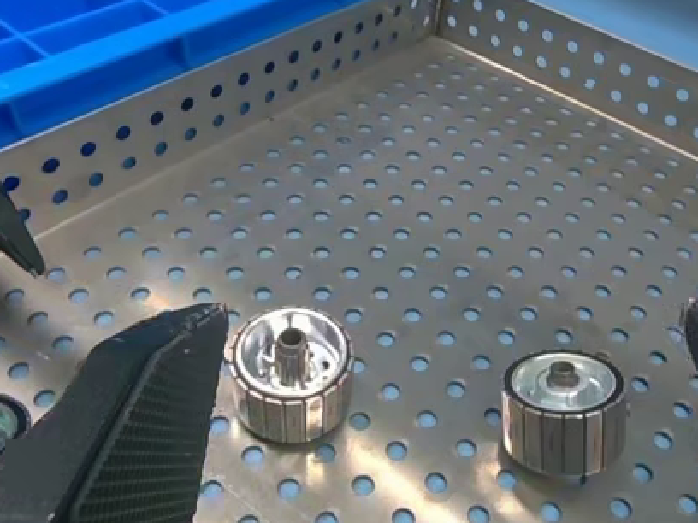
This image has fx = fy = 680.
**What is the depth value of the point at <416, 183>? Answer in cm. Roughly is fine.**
32 centimetres

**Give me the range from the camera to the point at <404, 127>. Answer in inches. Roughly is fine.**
14 inches

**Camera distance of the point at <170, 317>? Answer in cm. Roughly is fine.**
9 centimetres

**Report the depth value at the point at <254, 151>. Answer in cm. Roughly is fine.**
32 centimetres

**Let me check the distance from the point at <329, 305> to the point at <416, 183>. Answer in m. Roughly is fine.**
0.09 metres

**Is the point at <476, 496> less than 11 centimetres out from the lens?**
no

